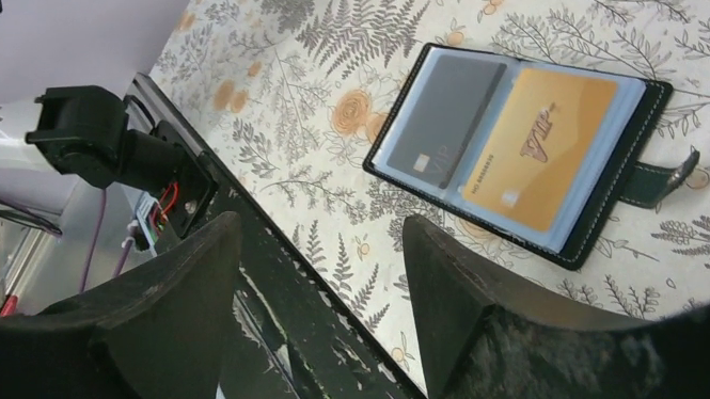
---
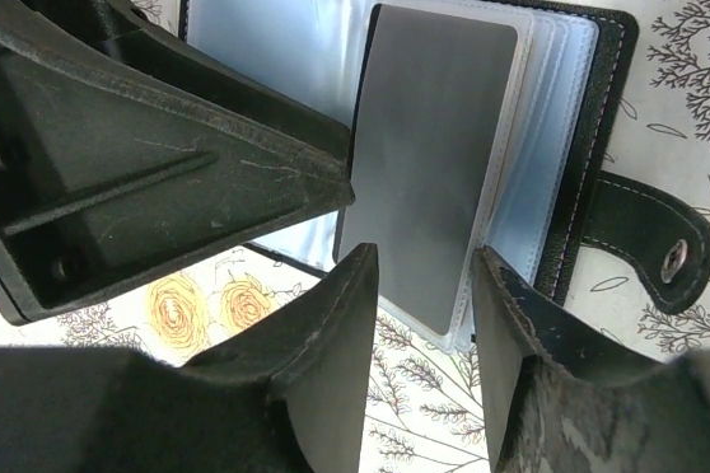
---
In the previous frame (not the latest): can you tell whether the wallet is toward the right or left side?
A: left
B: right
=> B: right
